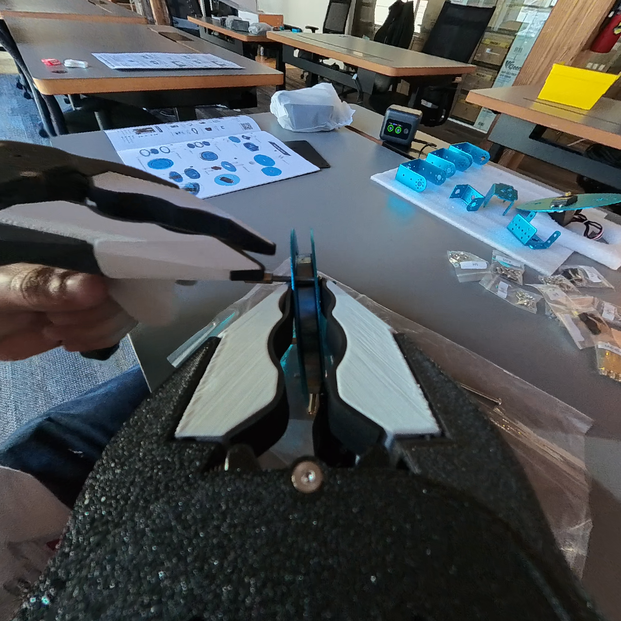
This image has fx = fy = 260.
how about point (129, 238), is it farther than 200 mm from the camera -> Nope.
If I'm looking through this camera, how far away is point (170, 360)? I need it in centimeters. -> 21.9 cm.
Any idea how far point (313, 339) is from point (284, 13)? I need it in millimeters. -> 7106 mm.
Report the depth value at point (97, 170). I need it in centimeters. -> 14.2 cm.
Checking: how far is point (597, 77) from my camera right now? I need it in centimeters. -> 94.6 cm.
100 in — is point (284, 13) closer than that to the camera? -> Nope.
